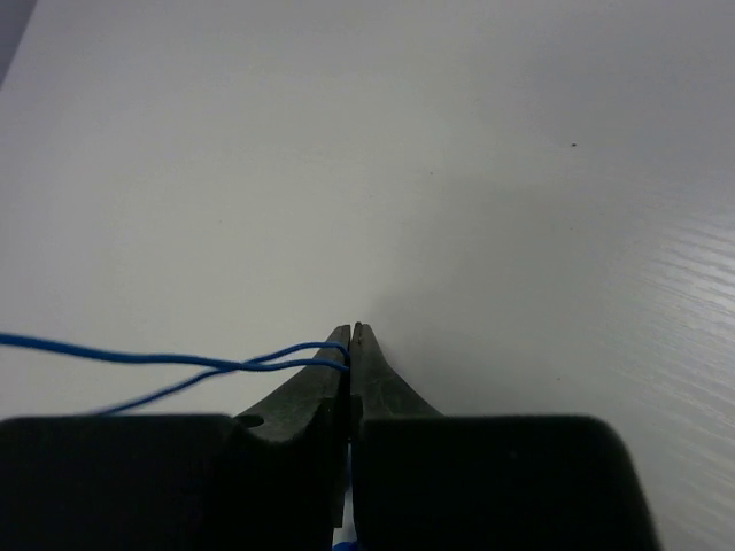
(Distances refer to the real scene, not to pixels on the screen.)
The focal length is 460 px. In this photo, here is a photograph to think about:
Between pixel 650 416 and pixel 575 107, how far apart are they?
0.312ft

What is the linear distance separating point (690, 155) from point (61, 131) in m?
0.388

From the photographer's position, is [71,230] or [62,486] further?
[71,230]

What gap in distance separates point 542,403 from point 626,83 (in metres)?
0.101

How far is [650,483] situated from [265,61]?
0.235m

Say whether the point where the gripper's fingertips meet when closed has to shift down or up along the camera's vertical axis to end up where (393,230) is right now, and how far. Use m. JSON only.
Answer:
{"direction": "up", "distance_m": 0.037}

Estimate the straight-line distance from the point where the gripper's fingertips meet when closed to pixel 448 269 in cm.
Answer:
4.0

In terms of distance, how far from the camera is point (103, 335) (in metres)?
0.250

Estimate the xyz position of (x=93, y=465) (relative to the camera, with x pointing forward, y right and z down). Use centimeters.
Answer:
(3.2, -1.9, 1.3)

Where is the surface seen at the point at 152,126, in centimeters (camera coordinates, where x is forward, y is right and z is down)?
(27.0, -13.1, -9.1)

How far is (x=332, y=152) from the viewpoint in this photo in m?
0.193

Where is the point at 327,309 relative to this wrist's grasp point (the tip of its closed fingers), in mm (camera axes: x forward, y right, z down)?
(28, -11, -7)

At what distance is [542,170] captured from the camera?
0.146 metres

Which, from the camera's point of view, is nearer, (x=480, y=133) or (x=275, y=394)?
(x=275, y=394)

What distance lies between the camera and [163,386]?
0.216 metres

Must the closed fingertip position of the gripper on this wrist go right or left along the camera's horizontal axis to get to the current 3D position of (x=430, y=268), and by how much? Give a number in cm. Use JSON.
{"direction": "right", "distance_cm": 2.6}

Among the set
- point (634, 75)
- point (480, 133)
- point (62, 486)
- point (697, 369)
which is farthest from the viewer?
point (480, 133)

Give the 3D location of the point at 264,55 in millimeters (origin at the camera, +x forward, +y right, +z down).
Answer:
(230, -54, -114)

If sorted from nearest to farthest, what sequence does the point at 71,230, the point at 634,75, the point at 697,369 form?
1. the point at 697,369
2. the point at 634,75
3. the point at 71,230

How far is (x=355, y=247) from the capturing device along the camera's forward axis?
0.176 m

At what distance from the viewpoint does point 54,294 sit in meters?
0.288

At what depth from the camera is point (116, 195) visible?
274 mm

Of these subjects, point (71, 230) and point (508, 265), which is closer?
point (508, 265)

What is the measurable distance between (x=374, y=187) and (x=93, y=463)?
0.155 metres

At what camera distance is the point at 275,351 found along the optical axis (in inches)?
7.30

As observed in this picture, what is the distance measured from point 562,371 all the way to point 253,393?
0.393 ft

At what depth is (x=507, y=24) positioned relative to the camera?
0.164 meters
